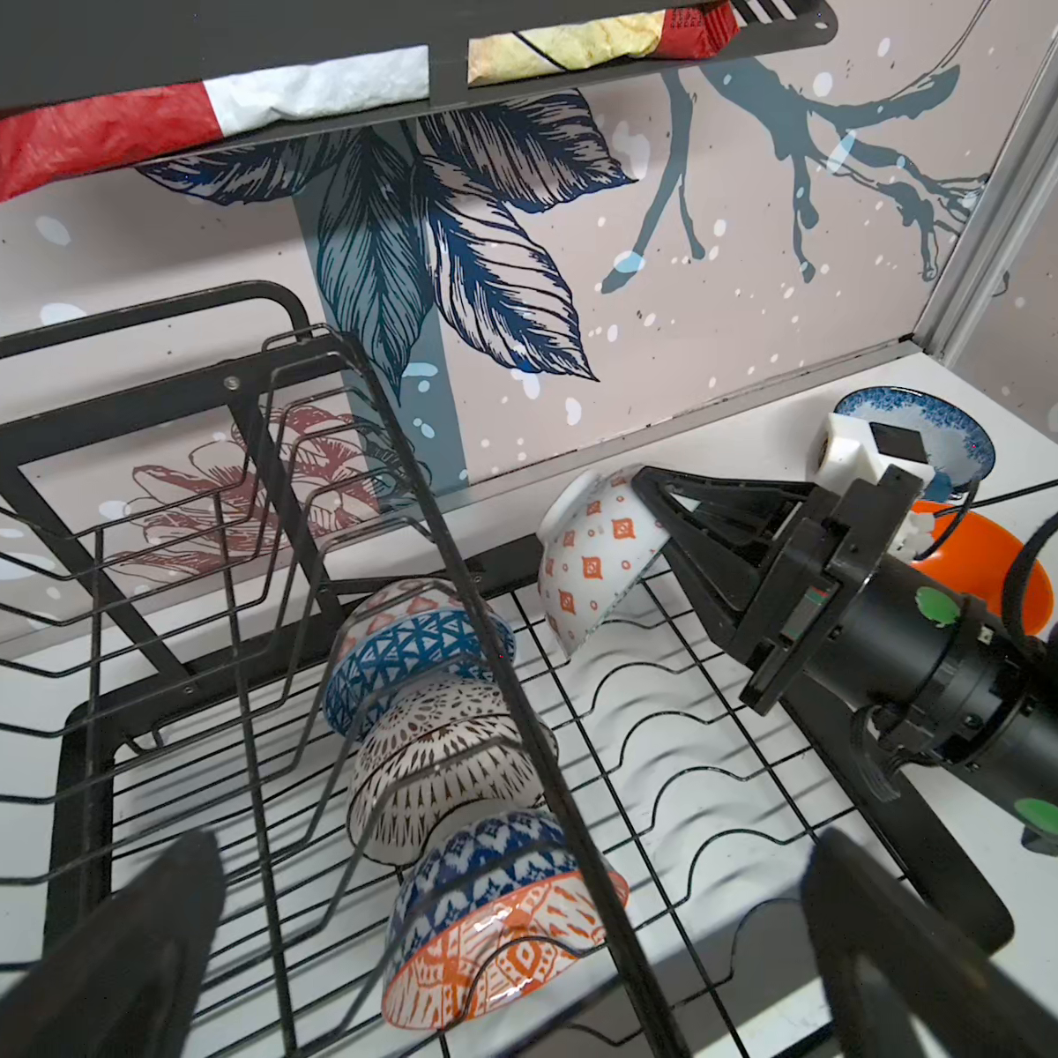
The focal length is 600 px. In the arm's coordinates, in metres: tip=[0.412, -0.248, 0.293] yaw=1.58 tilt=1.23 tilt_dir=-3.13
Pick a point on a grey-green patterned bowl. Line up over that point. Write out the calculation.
Grey-green patterned bowl: pixel (595, 560)
Going straight down, the gripper lands at: (517, 1036)
Offset right in the picture: about 0.040 m
Offset up in the picture: about 0.153 m
Picture right, in the arm's axes = (cos(yaw), sin(yaw)) = (cos(1.58), sin(1.58)) = (-0.009, 1.000)
Picture up, in the arm's axes = (-sin(yaw), cos(yaw)) = (-1.000, -0.009)
Move = offset right * picture right + offset up * picture up = 0.040 * (-0.009, 1.000) + 0.153 * (-1.000, -0.009) = (-0.153, 0.039) m
New position = tip + move = (0.412, -0.248) + (-0.153, 0.039) = (0.259, -0.209) m
Distance to move = sqrt((-0.153)^2 + 0.039^2) = 0.158 m
Lined up to begin with (within 0.02 m)? 0.158 >= 0.02, so no
